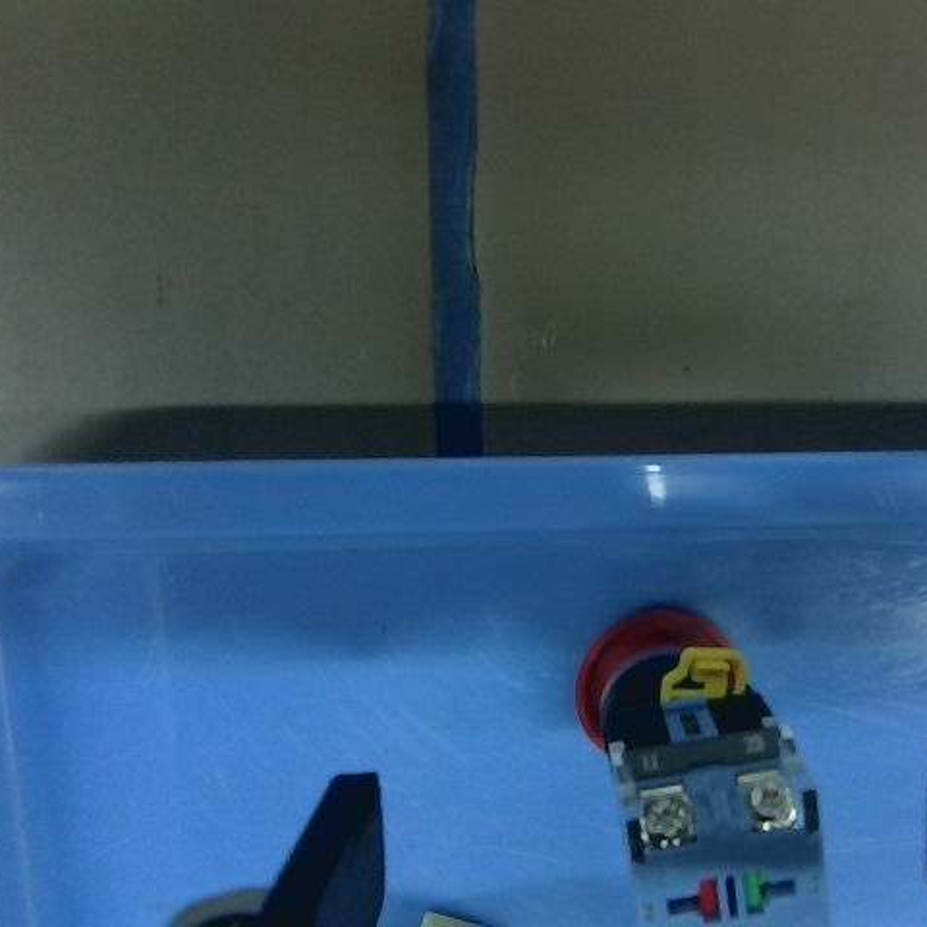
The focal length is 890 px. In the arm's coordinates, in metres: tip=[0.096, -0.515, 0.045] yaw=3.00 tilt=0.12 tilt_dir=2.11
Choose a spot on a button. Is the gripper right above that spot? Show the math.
Button: at (649, 682)
Going straight down, the gripper lands at: (648, 787)
Error right in the picture ≈ 0.001 m
Error up in the picture ≈ 0.015 m
Picture right, in the arm's axes = (cos(yaw), sin(yaw)) = (cos(3.00), sin(3.00)) = (-0.990, 0.141)
Picture up, in the arm's axes = (-sin(yaw), cos(yaw)) = (-0.141, -0.990)
Move = error right · picture right + error up · picture up = 0.001 · (-0.990, 0.141) + 0.015 · (-0.141, -0.990) = (-0.003, -0.015) m
Goal = tip + move = (0.096, -0.515) + (-0.003, -0.015) = (0.093, -0.530) m
Distance to move = √((-0.003)² + (-0.015)²) = 0.015 m
Lined up (within 0.02 m)? 0.015 < 0.02, so yes
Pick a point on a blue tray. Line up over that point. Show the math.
Blue tray: at (130, 640)
Going straight down, the gripper lands at: (648, 787)
Error right in the picture ≈ -0.108 m
Error up in the picture ≈ 0.014 m
Picture right, in the arm's axes = (cos(yaw), sin(yaw)) = (cos(3.00), sin(3.00)) = (-0.990, 0.141)
Picture up, in the arm's axes = (-sin(yaw), cos(yaw)) = (-0.141, -0.990)
Move = error right · picture right + error up · picture up = -0.108 · (-0.990, 0.141) + 0.014 · (-0.141, -0.990) = (0.105, -0.029) m
Goal = tip + move = (0.096, -0.515) + (0.105, -0.029) = (0.201, -0.544) m
Distance to move = √(0.105² + (-0.029)²) = 0.109 m
Lined up before the move (within 0.02 m)? 0.109 ≥ 0.02, so no
